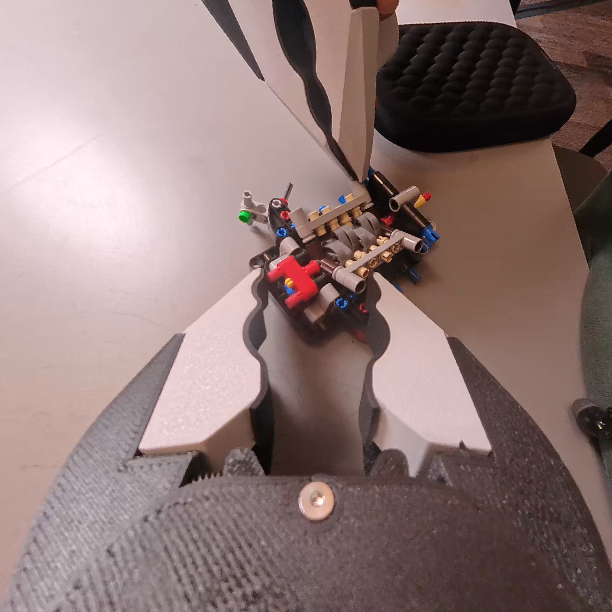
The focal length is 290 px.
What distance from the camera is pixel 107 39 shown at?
0.226 meters

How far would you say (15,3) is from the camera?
0.230 metres

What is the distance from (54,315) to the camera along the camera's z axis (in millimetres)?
152

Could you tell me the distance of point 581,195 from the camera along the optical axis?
0.277 m

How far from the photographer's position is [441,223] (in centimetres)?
19.2

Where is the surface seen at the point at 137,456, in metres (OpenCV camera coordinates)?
(-0.034, 0.031, 0.063)

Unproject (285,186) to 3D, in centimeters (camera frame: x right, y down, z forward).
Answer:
(-1.3, -7.9, 19.2)

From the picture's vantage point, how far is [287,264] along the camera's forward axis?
0.463 ft

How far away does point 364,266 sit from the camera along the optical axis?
0.458 feet

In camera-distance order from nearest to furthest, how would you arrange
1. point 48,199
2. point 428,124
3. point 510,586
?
1. point 510,586
2. point 48,199
3. point 428,124

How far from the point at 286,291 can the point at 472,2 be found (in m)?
0.391

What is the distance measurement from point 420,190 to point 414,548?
0.206 meters

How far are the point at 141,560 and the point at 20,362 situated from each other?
146mm

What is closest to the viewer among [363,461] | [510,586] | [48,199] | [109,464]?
[510,586]

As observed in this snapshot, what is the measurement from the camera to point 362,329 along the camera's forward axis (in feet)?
0.500

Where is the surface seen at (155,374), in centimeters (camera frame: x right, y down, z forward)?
(-4.0, 1.8, 8.1)

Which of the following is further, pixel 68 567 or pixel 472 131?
pixel 472 131

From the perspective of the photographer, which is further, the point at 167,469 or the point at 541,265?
the point at 541,265

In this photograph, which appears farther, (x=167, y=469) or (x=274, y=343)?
(x=274, y=343)

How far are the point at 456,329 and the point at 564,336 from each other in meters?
0.069

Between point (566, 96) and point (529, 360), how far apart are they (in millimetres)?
227

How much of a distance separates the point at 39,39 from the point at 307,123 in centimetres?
23.7

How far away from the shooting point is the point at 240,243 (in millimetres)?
175
